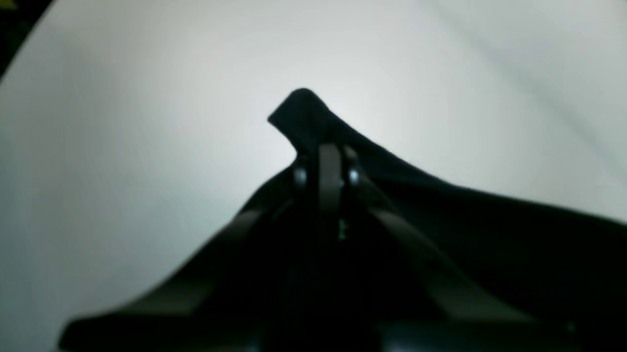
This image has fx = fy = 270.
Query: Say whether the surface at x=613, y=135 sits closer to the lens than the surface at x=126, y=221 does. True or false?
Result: false
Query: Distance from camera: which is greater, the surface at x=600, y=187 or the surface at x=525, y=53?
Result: the surface at x=525, y=53
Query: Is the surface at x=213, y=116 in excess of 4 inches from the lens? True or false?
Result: true
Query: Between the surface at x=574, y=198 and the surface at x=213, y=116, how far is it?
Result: ~10.9 inches
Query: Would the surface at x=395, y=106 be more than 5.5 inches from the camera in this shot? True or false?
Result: true
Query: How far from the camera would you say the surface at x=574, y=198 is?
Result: ~7.7 inches
